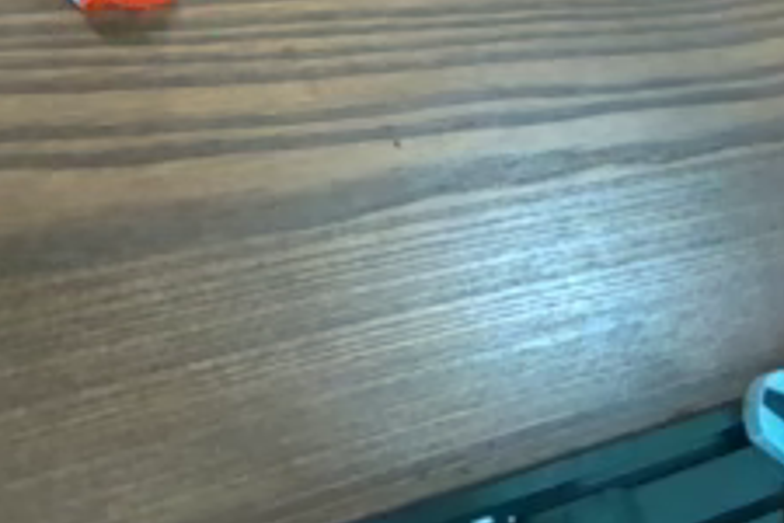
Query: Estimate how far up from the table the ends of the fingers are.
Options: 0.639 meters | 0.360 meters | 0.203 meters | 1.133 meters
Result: 0.203 meters
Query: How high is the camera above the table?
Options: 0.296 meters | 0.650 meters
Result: 0.296 meters
